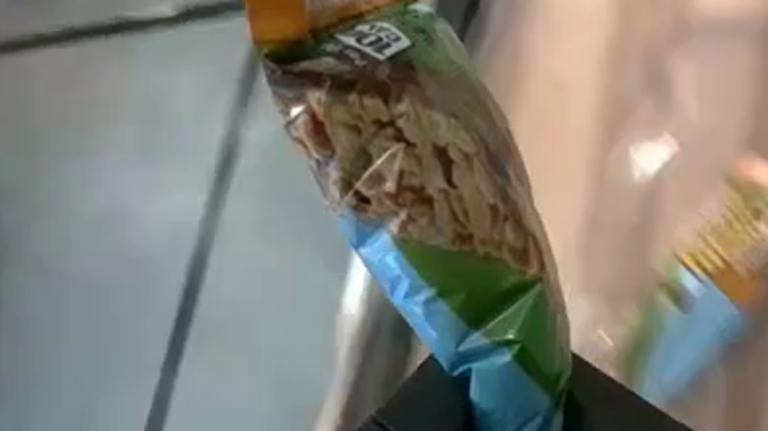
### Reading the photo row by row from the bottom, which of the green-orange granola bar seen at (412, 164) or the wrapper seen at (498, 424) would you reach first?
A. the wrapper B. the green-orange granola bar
A. the wrapper

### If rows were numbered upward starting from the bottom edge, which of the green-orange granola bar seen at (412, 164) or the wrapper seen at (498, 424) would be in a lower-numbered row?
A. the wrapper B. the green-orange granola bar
A. the wrapper

